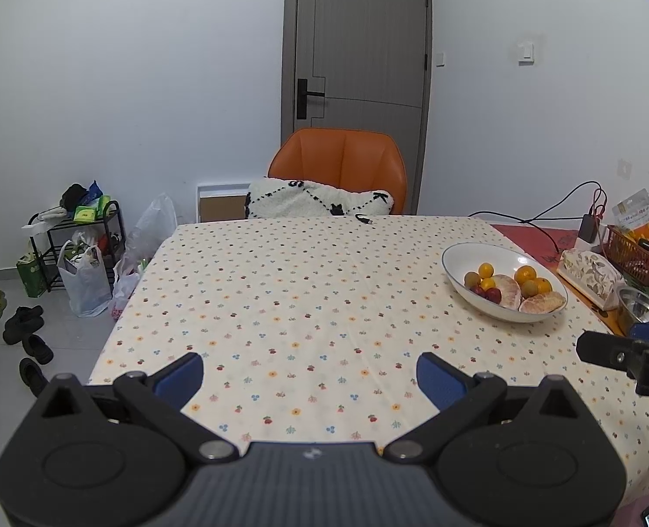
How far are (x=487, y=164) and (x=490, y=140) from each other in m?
0.119

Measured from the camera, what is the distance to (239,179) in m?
1.761

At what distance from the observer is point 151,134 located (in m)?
1.520

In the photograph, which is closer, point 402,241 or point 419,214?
point 402,241

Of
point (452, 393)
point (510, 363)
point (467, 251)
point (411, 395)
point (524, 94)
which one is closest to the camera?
point (452, 393)

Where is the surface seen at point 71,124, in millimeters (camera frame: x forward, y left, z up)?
(1340, 1483, 854)

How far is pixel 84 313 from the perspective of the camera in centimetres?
141.7

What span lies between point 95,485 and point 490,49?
1.691 metres

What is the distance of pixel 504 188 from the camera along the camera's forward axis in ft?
3.995

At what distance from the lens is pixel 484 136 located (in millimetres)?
1294

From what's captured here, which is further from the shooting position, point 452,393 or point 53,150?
point 53,150

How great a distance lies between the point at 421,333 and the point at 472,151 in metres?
1.376

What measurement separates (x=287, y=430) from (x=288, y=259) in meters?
0.300

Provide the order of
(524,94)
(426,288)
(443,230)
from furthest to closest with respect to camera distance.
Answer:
1. (524,94)
2. (443,230)
3. (426,288)

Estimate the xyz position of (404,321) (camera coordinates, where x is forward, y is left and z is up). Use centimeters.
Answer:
(37.2, -9.5, -6.8)

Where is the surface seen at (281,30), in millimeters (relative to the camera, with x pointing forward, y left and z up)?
(1410, 217, 1273)

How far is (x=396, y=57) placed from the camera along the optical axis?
5.169ft

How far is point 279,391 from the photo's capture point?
0.892 feet

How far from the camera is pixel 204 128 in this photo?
62.30 inches

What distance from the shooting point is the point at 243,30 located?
1370 mm

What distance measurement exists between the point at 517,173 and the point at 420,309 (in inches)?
42.99

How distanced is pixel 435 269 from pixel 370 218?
9.34 inches
